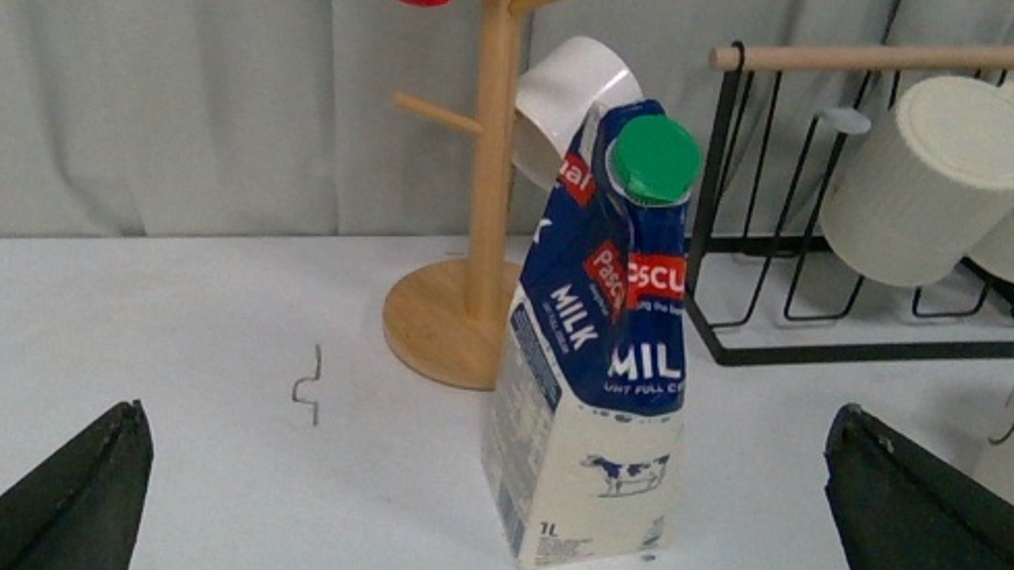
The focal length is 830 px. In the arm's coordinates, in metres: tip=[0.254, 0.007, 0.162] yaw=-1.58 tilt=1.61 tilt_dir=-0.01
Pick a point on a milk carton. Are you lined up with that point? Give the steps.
Milk carton: pixel (585, 421)
Spot straight below the gripper: below the picture
Offset right in the picture ≈ 0.065 m
Offset up in the picture ≈ 0.163 m
Picture right, in the arm's axes = (cos(yaw), sin(yaw)) = (cos(-1.58), sin(-1.58)) = (-0.009, -1.000)
Picture up, in the arm's axes = (-sin(yaw), cos(yaw)) = (1.000, -0.009)
Move = offset right × picture right + offset up × picture up = 0.065 × (-0.009, -1.000) + 0.163 × (1.000, -0.009) = (0.162, -0.066) m
Target = tip + move = (0.254, 0.007) + (0.162, -0.066) = (0.416, -0.059) m
Distance to move = √(0.162² + (-0.066)²) = 0.175 m
Lined up (within 0.02 m)? 0.175 ≥ 0.02, so no
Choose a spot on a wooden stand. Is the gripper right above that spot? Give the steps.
Wooden stand: pixel (446, 311)
Spot straight below the gripper: below the picture
Offset right in the picture ≈ 0.026 m
Offset up in the picture ≈ 0.355 m
Picture right, in the arm's axes = (cos(yaw), sin(yaw)) = (cos(-1.58), sin(-1.58)) = (-0.009, -1.000)
Picture up, in the arm's axes = (-sin(yaw), cos(yaw)) = (1.000, -0.009)
Move = offset right × picture right + offset up × picture up = 0.026 × (-0.009, -1.000) + 0.355 × (1.000, -0.009) = (0.355, -0.029) m
Target = tip + move = (0.254, 0.007) + (0.355, -0.029) = (0.609, -0.022) m
Distance to move = √(0.355² + (-0.029)²) = 0.356 m
Lined up (within 0.02 m)? 0.356 ≥ 0.02, so no
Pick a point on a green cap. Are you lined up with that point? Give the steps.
Green cap: pixel (654, 160)
Spot straight below the gripper: below the picture
Offset right in the picture ≈ 0.077 m
Offset up in the picture ≈ 0.177 m
Picture right, in the arm's axes = (cos(yaw), sin(yaw)) = (cos(-1.58), sin(-1.58)) = (-0.009, -1.000)
Picture up, in the arm's axes = (-sin(yaw), cos(yaw)) = (1.000, -0.009)
Move = offset right × picture right + offset up × picture up = 0.077 × (-0.009, -1.000) + 0.177 × (1.000, -0.009) = (0.176, -0.079) m
Target = tip + move = (0.254, 0.007) + (0.176, -0.079) = (0.430, -0.072) m
Distance to move = √(0.176² + (-0.079)²) = 0.193 m
Lined up (within 0.02 m)? 0.193 ≥ 0.02, so no
